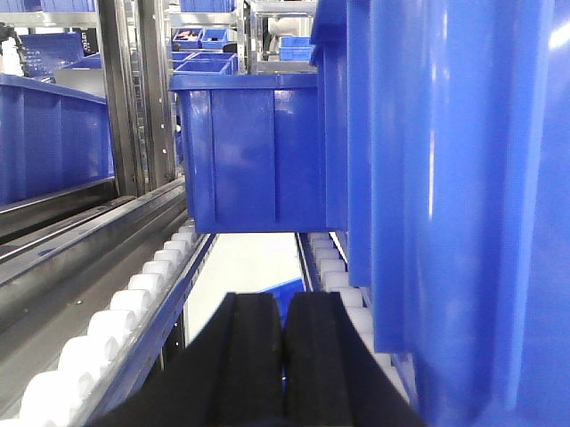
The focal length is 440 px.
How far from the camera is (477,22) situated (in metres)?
0.133

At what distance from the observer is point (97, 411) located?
25.1 cm

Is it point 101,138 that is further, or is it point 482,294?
point 101,138

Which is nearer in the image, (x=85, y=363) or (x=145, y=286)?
(x=85, y=363)

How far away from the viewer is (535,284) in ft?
0.476

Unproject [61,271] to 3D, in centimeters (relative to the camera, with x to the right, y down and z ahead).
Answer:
(-18.9, 7.1, 39.6)

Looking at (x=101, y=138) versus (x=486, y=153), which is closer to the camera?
(x=486, y=153)

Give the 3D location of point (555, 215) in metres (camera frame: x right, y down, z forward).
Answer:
(0.090, 0.007, 0.141)

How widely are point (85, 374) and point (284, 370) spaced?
223 millimetres

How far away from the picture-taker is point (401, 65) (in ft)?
0.543

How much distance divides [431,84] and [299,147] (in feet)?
1.206

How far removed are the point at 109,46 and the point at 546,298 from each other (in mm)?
795

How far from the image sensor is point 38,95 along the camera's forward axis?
653 mm

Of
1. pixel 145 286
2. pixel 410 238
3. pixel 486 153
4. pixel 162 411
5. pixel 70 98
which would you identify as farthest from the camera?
pixel 70 98

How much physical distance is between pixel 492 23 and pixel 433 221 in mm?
64

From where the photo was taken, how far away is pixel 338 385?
0.249 feet

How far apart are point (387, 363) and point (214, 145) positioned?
327 mm

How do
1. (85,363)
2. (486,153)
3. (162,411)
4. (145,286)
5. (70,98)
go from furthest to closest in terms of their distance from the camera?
(70,98) > (145,286) > (85,363) > (486,153) > (162,411)

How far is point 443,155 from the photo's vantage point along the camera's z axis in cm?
14.5

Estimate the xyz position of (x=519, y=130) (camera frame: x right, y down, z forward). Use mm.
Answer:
(72, -18, 129)

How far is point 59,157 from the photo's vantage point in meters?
0.745

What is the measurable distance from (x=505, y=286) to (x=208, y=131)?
39.9 cm

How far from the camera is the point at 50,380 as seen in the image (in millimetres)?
250
